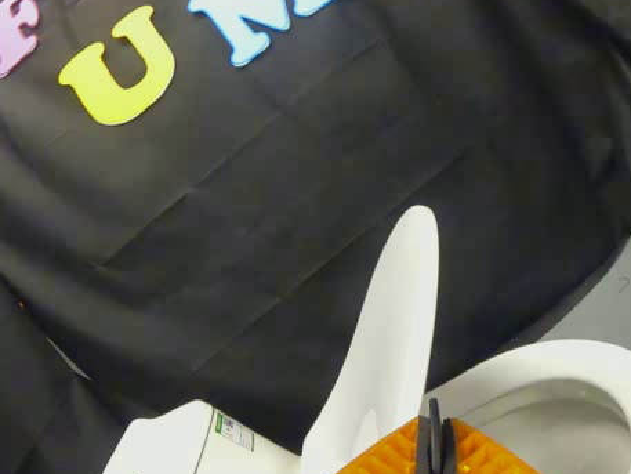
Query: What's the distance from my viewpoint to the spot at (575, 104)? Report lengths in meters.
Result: Approx. 1.04 m.
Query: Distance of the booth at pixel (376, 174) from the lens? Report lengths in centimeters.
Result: Approx. 111 cm.
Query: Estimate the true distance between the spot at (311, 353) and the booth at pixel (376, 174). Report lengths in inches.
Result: Approx. 22 in.
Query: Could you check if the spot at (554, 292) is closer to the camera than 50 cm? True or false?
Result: False.
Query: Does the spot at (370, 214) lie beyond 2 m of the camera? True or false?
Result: False.
